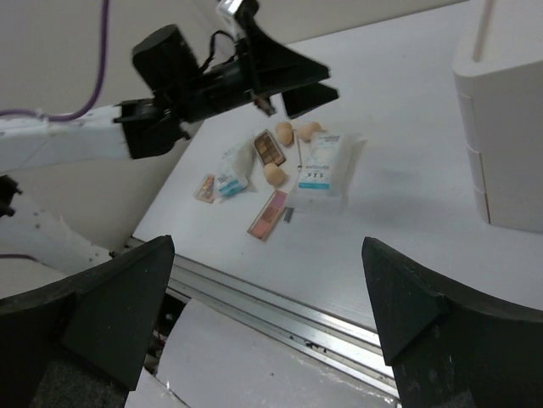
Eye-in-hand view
closer to viewer the surface at (399,303) vs the surface at (503,99): The surface at (399,303)
closer to viewer the surface at (37,109) vs the surface at (224,336): The surface at (224,336)
closer to viewer the surface at (99,394) vs the surface at (177,146): The surface at (99,394)
the surface at (411,40) z-depth: 72.1 centimetres
